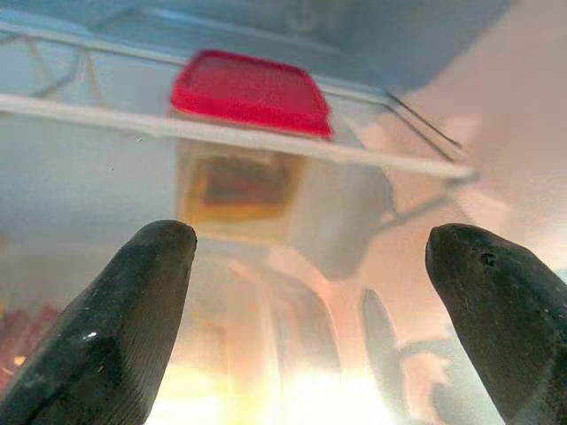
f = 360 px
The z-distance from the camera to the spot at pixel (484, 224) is 129 mm.
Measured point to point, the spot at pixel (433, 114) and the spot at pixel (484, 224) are 63 mm apart.
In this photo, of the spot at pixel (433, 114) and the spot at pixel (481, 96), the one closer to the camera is the spot at pixel (481, 96).
